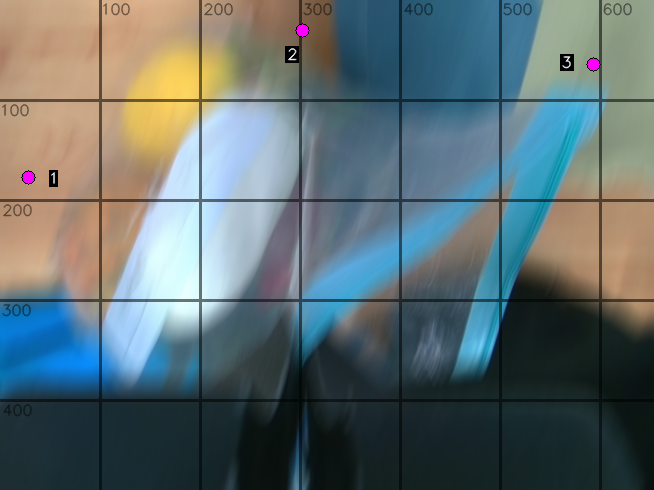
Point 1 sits 306 mm from the camera.
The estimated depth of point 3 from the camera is 213 mm.
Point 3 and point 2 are 186 mm apart.
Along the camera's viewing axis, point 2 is 313 mm out.
